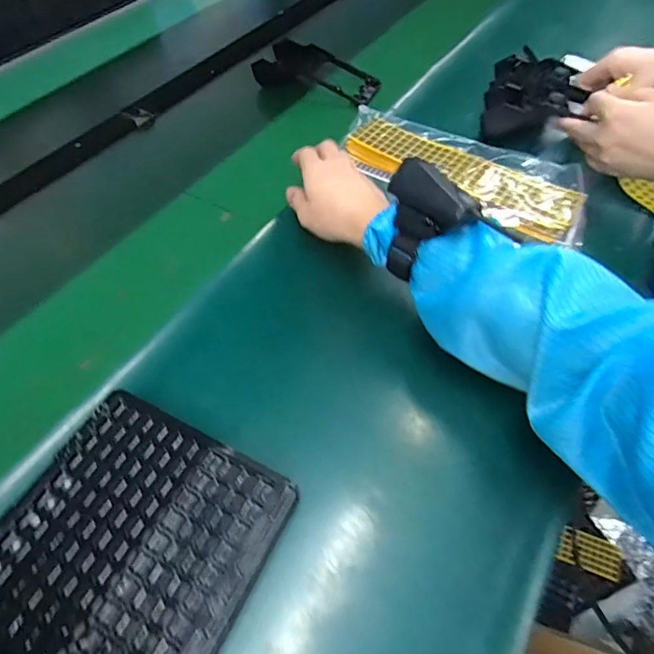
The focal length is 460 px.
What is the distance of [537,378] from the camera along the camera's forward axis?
30.1cm

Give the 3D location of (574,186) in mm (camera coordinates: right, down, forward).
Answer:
(268, -152, 511)

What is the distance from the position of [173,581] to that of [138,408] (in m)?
0.126

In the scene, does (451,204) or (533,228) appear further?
(533,228)

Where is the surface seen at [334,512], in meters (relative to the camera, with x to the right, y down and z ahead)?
(0.006, 0.148, 0.370)

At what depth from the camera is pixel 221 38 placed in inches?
45.40

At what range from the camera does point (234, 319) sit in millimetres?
418

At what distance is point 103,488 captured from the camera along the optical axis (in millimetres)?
314

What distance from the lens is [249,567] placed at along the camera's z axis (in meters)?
0.285

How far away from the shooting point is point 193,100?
71.7cm

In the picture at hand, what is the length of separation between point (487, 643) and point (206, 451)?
8.52 inches

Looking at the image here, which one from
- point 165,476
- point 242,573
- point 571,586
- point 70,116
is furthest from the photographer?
point 70,116

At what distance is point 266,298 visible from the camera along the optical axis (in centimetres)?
43.0

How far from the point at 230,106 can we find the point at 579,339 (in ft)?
2.164

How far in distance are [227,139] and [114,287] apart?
1.270ft

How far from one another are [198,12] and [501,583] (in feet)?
4.173

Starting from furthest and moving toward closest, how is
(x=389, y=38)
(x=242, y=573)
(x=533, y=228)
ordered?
1. (x=389, y=38)
2. (x=533, y=228)
3. (x=242, y=573)

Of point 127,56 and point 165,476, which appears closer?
point 165,476

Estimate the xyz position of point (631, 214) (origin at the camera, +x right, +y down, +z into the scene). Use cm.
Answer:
(32.7, -12.0, 50.5)

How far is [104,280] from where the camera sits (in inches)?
19.55

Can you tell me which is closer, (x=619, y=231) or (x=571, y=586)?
(x=619, y=231)

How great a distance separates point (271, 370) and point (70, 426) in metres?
0.164

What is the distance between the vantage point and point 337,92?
663mm
